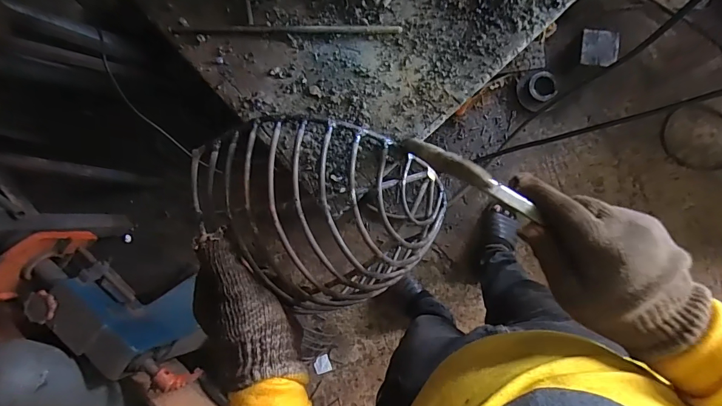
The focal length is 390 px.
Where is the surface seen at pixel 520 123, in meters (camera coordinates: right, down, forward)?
(0.480, -0.240, 1.185)

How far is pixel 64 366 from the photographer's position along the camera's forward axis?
825 mm

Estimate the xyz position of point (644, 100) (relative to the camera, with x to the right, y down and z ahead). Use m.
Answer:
(0.854, -0.309, 1.187)

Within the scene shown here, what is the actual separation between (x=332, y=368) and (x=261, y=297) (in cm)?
100.9

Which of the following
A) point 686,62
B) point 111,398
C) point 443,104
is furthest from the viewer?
point 686,62

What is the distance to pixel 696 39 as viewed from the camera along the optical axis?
1156 mm

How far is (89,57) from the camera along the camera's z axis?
3.523ft

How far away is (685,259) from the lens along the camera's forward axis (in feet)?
0.926

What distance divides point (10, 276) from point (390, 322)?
0.959 meters

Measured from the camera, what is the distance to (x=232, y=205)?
32.7 centimetres

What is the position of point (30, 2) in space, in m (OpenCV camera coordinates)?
(-0.856, -0.520, 1.019)

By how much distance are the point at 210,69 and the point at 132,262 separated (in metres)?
1.249

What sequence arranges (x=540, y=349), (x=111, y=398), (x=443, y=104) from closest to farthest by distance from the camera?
(x=540, y=349) → (x=443, y=104) → (x=111, y=398)

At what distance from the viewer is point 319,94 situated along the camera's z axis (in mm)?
338

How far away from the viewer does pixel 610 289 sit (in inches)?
10.33

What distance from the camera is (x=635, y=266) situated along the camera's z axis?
0.255 metres

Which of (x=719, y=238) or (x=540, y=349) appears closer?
(x=540, y=349)

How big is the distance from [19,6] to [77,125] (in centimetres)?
46.9

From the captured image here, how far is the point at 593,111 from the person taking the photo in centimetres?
120.6

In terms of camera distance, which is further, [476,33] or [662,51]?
[662,51]

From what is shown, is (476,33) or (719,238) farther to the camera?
(719,238)

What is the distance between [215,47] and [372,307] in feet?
3.301

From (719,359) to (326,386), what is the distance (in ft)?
3.750
